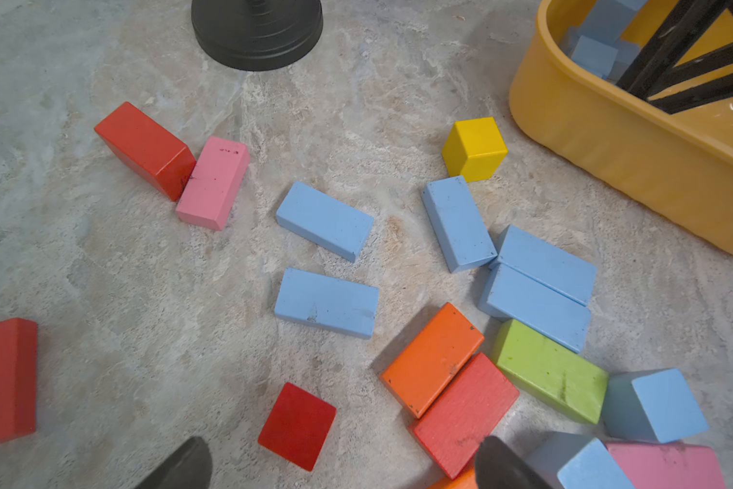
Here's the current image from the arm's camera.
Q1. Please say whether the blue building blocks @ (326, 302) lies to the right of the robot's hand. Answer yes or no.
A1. no

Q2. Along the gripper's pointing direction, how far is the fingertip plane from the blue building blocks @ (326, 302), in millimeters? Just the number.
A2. 96

